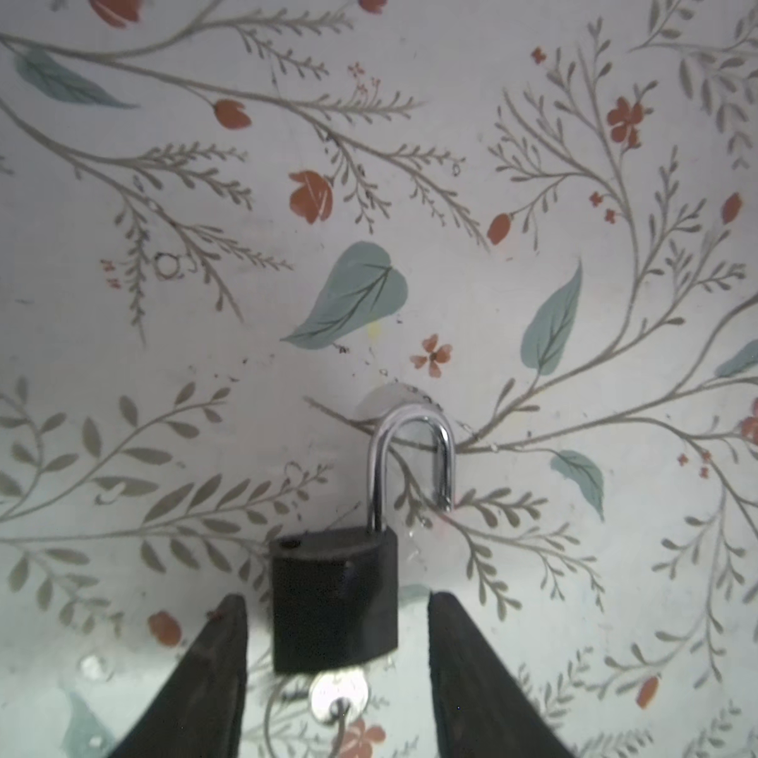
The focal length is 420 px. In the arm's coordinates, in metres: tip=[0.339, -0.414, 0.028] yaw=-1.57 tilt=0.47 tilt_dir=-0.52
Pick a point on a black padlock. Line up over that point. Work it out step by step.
Black padlock: pixel (329, 578)
Going straight down, the gripper lands at: (331, 601)
Gap right in the picture ≈ -0.001 m
Gap up in the picture ≈ 0.005 m
Picture right, in the arm's axes = (cos(yaw), sin(yaw)) = (cos(-1.57), sin(-1.57)) = (0.001, -1.000)
Picture up, in the arm's axes = (-sin(yaw), cos(yaw)) = (1.000, 0.001)
Move = gap right * picture right + gap up * picture up = -0.001 * (0.001, -1.000) + 0.005 * (1.000, 0.001) = (0.005, 0.001) m
Target = tip + move = (0.339, -0.414) + (0.005, 0.001) = (0.344, -0.413) m
Distance to move = sqrt(0.005^2 + 0.001^2) = 0.005 m
Lined up before moving (within 0.02 m)? 0.005 < 0.02, so yes
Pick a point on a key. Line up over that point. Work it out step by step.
Key: pixel (340, 697)
Going straight down, the gripper lands at: (331, 601)
Gap right in the picture ≈ 0.005 m
Gap up in the picture ≈ -0.032 m
Picture right, in the arm's axes = (cos(yaw), sin(yaw)) = (cos(-1.57), sin(-1.57)) = (0.001, -1.000)
Picture up, in the arm's axes = (-sin(yaw), cos(yaw)) = (1.000, 0.001)
Move = gap right * picture right + gap up * picture up = 0.005 * (0.001, -1.000) + (-0.032) * (1.000, 0.001) = (-0.032, -0.005) m
Target = tip + move = (0.339, -0.414) + (-0.032, -0.005) = (0.307, -0.419) m
Distance to move = sqrt((-0.032)^2 + (-0.005)^2) = 0.032 m
Lined up before moving (within 0.02 m)? 0.032 >= 0.02, so no
